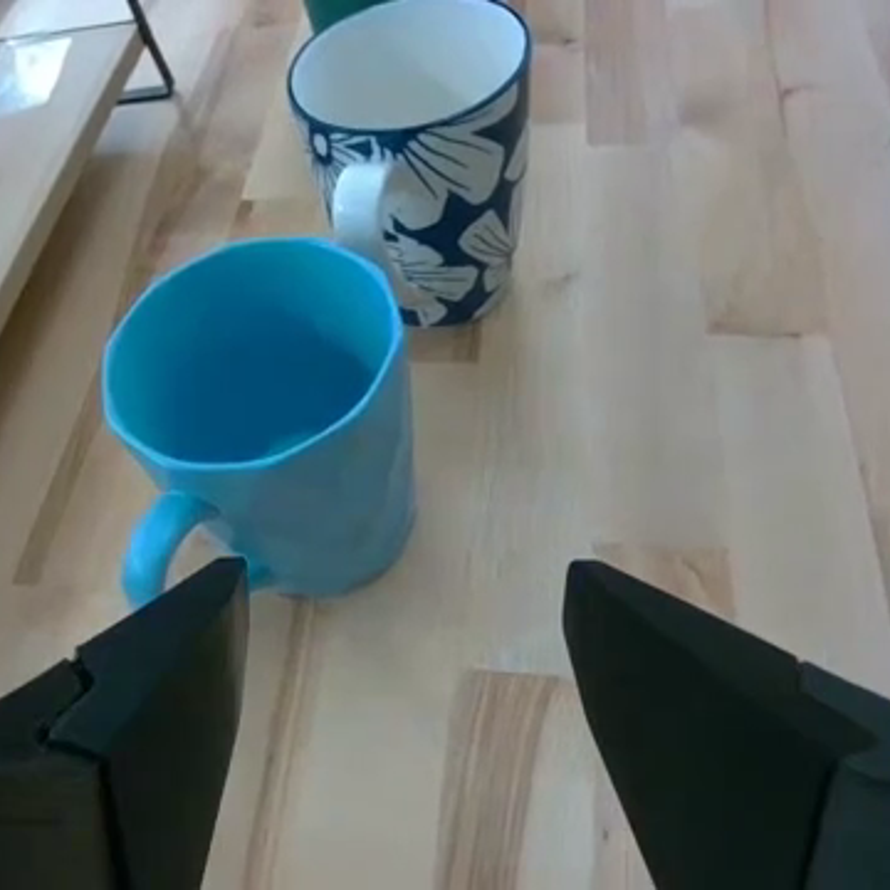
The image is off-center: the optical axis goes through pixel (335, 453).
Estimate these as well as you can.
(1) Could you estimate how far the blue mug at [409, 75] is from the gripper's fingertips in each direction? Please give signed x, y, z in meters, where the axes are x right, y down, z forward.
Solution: 0.018, -0.164, 0.197
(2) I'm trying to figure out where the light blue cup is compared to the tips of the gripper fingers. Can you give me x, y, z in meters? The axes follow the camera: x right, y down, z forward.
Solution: -0.038, -0.051, 0.171
